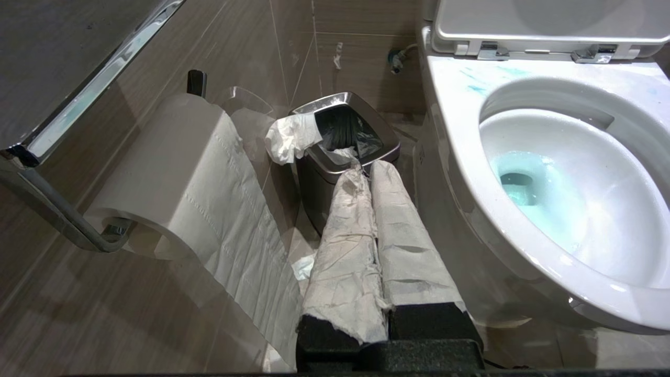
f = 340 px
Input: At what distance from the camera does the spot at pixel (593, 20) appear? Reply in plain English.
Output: From the viewpoint of this photo, the spot at pixel (593, 20) is 0.55 metres away.
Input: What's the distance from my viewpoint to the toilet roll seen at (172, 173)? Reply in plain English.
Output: The z-distance from the camera to the toilet roll seen at (172, 173) is 0.21 metres.
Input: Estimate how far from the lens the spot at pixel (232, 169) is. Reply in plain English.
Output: The range from the camera to the spot at pixel (232, 169) is 0.26 metres.
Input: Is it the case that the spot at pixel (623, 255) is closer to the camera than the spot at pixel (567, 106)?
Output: yes
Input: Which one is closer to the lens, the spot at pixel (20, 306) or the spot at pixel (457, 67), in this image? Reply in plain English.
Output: Of the two, the spot at pixel (20, 306) and the spot at pixel (457, 67), the one nearest the camera is the spot at pixel (20, 306).
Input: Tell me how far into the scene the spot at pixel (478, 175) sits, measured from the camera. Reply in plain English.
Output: The camera is separated from the spot at pixel (478, 175) by 0.45 metres.
